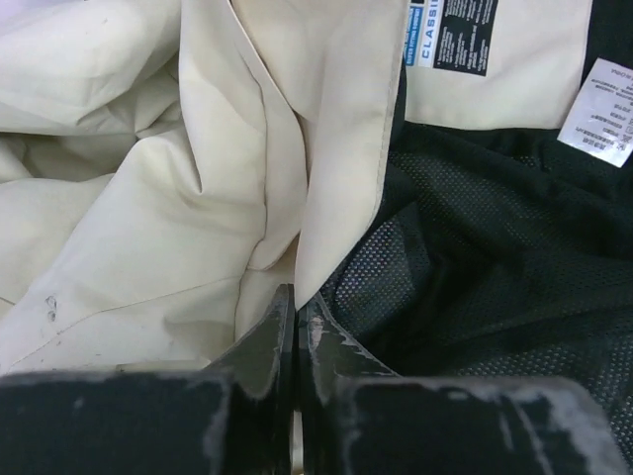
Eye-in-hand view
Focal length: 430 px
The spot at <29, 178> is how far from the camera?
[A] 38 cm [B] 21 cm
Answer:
B
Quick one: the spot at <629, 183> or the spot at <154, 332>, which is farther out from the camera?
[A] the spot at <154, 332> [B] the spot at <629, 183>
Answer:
B
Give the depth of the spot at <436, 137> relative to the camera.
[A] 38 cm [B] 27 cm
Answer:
B
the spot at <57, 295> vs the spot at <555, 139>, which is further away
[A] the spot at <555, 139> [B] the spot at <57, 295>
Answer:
A
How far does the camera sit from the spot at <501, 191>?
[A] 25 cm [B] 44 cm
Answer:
A
